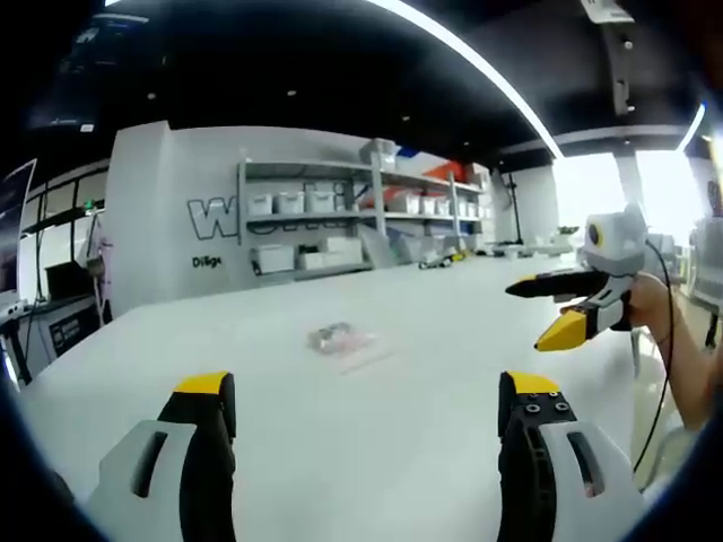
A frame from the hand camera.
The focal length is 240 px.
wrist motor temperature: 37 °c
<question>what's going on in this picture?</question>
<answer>a gripper with yellow-tipped jaws is held over a white table with a small clear packet on it, while a hand holds another gripper on the right and shelves of white bins line the wall behind.</answer>
<question>Camera-wise, the point at x=254, y=209 or the point at x=298, y=267, which is closer?</question>
<answer>It looks like the point at x=254, y=209 is nearer.</answer>
<question>Say the depth of the resealable bag seen at x=342, y=338.</question>
<answer>I'd estimate 0.35 metres.</answer>
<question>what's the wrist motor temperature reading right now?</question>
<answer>37 °c</answer>
<question>how far away is the white table seen at x=452, y=339 from the resealable bag seen at x=342, y=338</question>
<answer>The distance is about 0.17 metres.</answer>
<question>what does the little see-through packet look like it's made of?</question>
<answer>clear plastic</answer>
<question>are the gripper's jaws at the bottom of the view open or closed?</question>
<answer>open</answer>
<question>Compute the depth of the white table seen at x=452, y=339 in camera coordinates.</question>
<answer>Maybe 0.35 metres.</answer>
